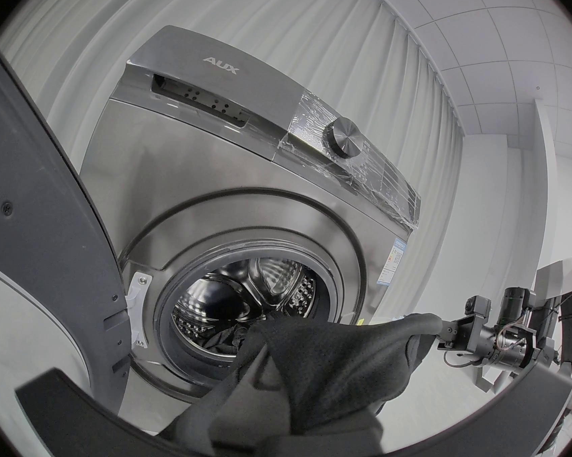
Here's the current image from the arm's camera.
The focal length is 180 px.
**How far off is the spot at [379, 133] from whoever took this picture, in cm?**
94.4 cm

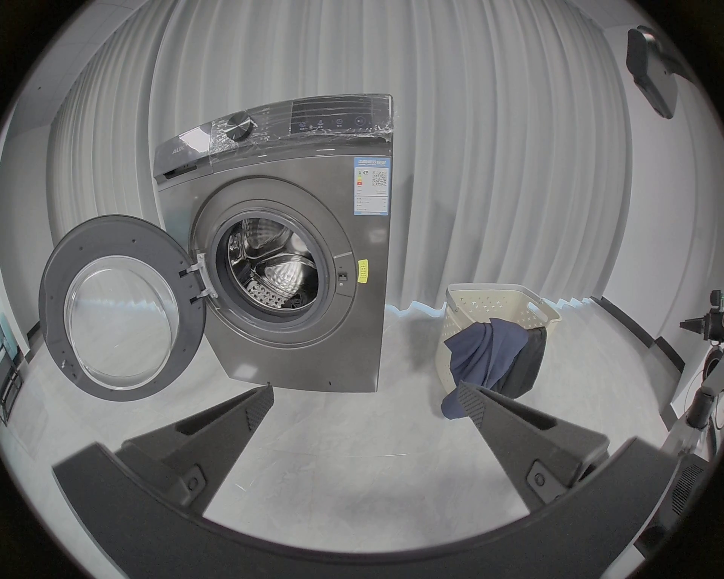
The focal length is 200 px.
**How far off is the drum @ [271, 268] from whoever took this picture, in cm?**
76.4 cm

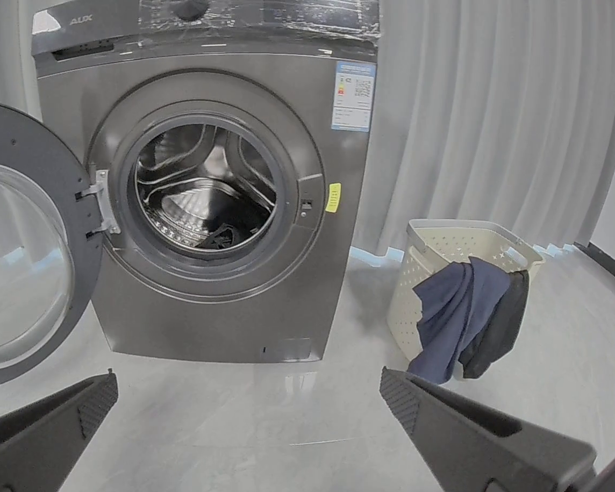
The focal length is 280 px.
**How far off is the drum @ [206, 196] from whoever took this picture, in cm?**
76.1 cm

